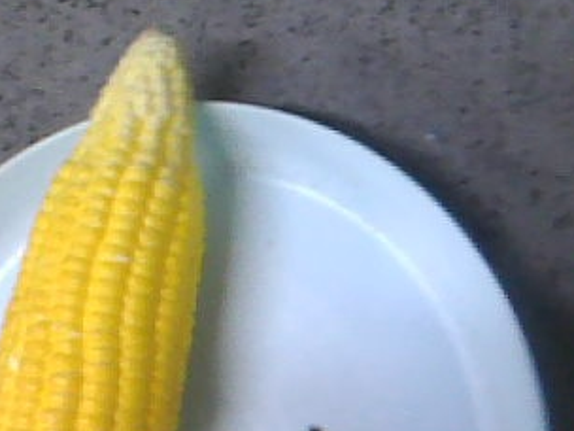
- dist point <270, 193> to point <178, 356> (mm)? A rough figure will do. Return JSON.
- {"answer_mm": 49}
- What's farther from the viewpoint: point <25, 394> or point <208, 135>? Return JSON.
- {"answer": "point <208, 135>"}
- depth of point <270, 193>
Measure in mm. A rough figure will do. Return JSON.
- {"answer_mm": 235}
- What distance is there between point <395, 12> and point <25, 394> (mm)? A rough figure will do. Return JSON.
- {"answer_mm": 132}
